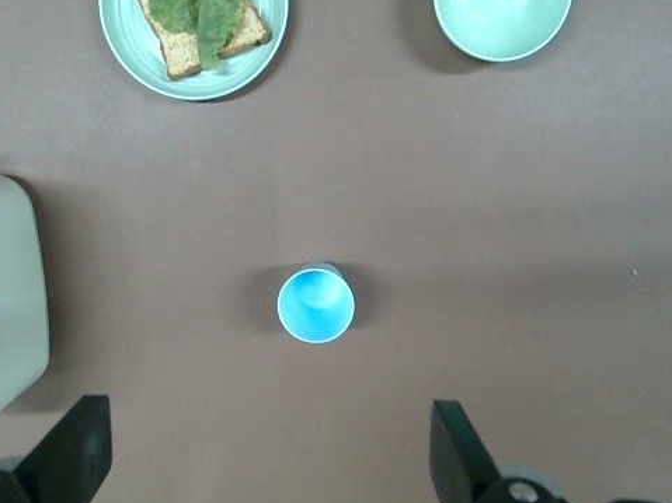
Operator: Tell me the distance from the viewpoint to point [336, 325]. Use centimeters.
Robot: 58.2 cm.
Operator: Quick one: depth of point [303, 154]? Use centimeters.
Robot: 60.0 cm.
Operator: Depth to point [428, 331], please. Use centimeters.
Robot: 64.4 cm.
